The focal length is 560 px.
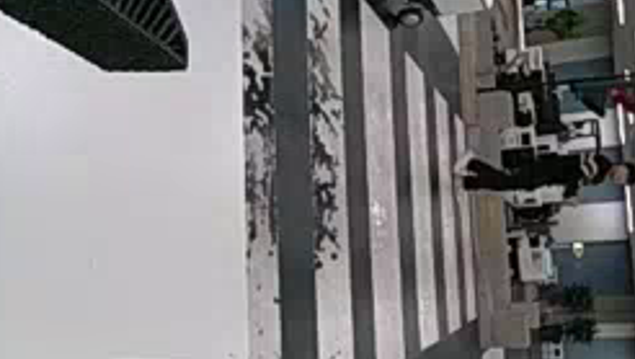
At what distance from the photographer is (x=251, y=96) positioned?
2164mm

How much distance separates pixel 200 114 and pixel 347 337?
91.05 inches

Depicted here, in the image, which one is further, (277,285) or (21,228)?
(277,285)

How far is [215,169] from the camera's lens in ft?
1.977

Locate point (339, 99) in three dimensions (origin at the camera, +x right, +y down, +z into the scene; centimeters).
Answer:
(12.3, -41.2, 295.0)

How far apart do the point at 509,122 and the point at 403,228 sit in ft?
11.447

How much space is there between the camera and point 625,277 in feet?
37.139

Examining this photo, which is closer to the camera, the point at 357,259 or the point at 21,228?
the point at 21,228

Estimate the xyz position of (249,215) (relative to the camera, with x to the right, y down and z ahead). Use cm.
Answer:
(-23.7, 13.2, 205.7)

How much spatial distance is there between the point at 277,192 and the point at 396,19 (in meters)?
2.330

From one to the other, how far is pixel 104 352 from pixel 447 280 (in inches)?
182.70

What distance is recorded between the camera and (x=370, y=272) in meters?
3.124

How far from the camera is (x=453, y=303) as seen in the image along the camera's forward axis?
16.290 ft

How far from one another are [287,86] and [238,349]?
1921 mm

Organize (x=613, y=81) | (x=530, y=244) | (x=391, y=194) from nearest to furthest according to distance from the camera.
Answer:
(x=391, y=194)
(x=613, y=81)
(x=530, y=244)

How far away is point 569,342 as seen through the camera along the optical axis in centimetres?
1169.8

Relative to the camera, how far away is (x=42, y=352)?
0.401 metres

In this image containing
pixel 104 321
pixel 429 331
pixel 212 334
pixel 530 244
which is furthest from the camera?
pixel 530 244

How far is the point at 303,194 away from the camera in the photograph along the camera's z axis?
2463 millimetres

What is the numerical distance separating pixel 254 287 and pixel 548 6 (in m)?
12.005

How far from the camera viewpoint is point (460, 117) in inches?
244.49

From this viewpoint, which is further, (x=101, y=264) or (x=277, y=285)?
(x=277, y=285)

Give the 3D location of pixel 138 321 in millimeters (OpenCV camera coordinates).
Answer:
(-146, 118, 482)
